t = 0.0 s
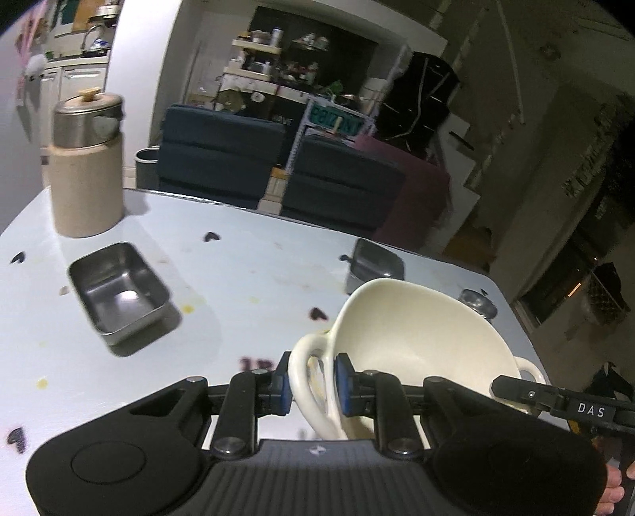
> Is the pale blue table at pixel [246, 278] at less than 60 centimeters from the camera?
yep
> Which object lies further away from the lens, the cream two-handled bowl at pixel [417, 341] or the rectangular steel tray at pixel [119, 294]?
the rectangular steel tray
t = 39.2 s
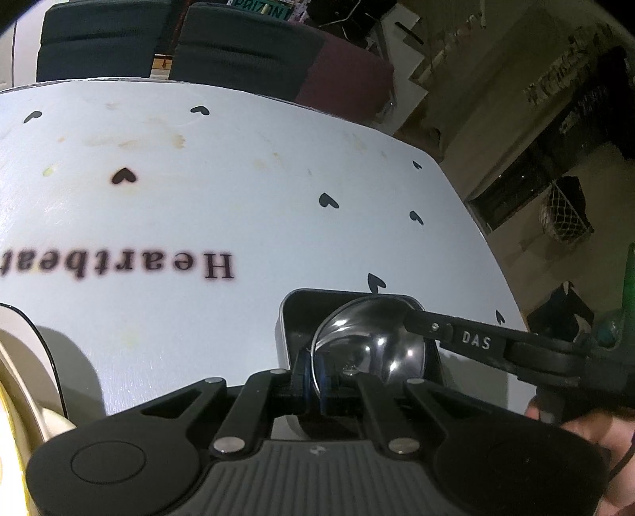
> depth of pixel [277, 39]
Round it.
about 56 centimeters
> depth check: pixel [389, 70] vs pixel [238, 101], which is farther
pixel [389, 70]
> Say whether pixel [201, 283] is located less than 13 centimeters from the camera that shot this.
nope
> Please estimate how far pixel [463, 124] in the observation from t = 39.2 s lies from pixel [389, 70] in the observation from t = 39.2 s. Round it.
about 124 centimeters
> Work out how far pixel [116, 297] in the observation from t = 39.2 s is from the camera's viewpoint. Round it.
about 18 centimeters
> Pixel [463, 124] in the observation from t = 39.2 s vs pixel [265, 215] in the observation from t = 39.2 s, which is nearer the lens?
pixel [265, 215] in the observation from t = 39.2 s
